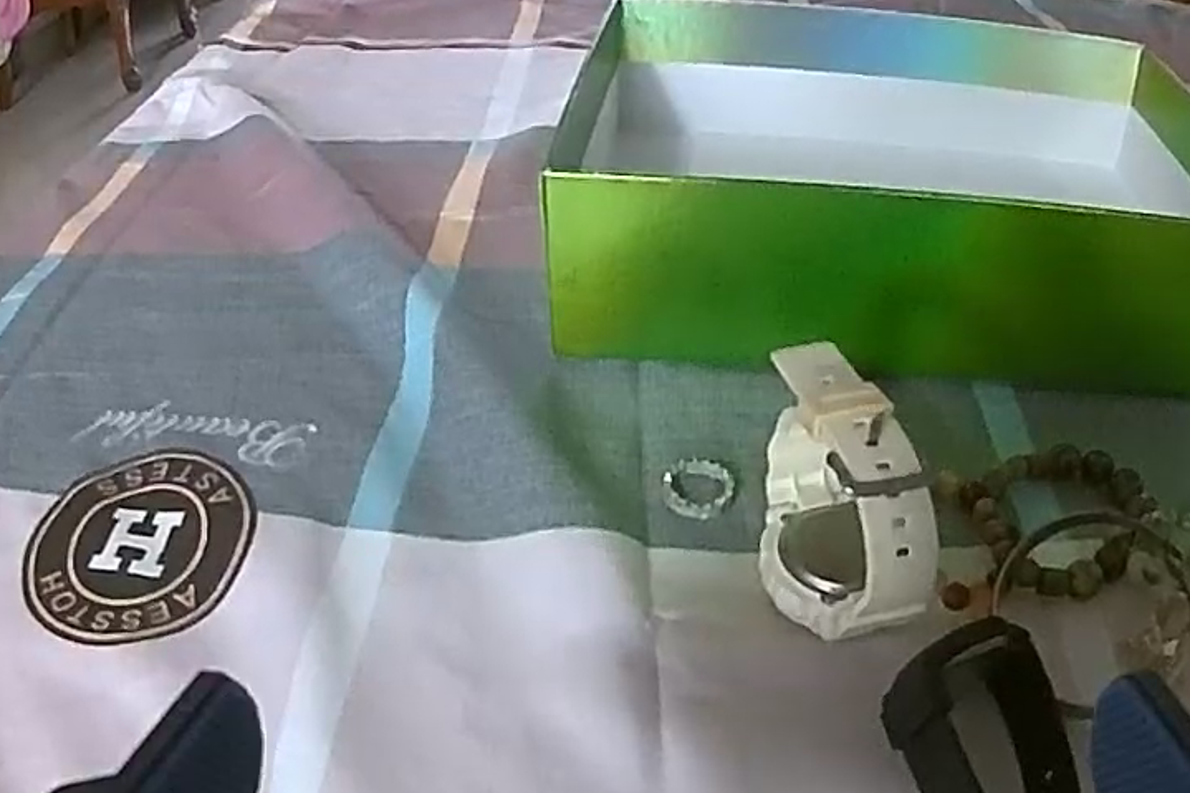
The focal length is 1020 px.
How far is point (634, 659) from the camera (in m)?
0.256
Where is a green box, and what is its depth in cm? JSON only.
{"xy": [932, 245], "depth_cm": 31.6}
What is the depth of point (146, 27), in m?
3.020
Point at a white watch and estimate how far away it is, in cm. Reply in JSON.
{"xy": [821, 567], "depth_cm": 26.2}
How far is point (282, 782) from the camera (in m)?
0.220
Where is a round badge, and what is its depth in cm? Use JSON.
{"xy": [141, 543], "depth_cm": 27.9}
